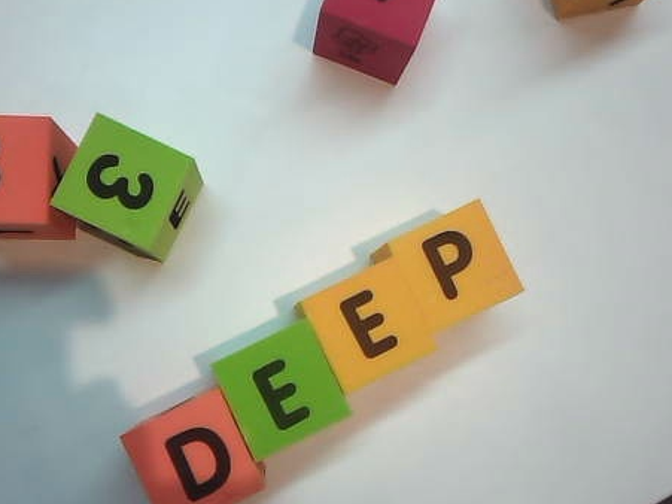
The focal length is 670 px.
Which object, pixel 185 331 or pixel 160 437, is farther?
pixel 185 331

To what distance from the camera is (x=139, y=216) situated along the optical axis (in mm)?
312

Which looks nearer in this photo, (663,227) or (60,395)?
(60,395)

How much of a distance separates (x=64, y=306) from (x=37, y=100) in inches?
4.43

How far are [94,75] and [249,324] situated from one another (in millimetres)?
160

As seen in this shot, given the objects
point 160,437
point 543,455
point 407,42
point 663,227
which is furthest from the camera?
point 663,227

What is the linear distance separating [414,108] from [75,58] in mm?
188

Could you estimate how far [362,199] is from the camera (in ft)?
1.24

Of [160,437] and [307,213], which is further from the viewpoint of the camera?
[307,213]

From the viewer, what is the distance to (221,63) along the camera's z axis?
1.239ft

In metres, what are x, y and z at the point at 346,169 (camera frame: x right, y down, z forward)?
(0.006, -0.046, 0.378)

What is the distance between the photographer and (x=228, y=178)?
1.215ft

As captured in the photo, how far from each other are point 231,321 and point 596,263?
205 millimetres

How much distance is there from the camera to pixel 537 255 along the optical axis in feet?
1.26

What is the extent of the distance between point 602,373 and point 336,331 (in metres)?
0.16

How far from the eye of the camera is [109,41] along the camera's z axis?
14.65 inches

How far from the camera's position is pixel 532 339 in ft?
1.24

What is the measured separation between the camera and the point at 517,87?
1.296ft

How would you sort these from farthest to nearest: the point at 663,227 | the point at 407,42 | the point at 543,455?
the point at 663,227 → the point at 543,455 → the point at 407,42

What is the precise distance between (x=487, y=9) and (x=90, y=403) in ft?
1.01

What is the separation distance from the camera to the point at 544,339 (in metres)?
0.38

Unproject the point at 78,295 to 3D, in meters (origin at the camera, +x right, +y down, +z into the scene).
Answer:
(-0.138, 0.023, 0.353)

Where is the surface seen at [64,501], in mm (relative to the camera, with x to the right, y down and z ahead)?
(-141, 130, 339)
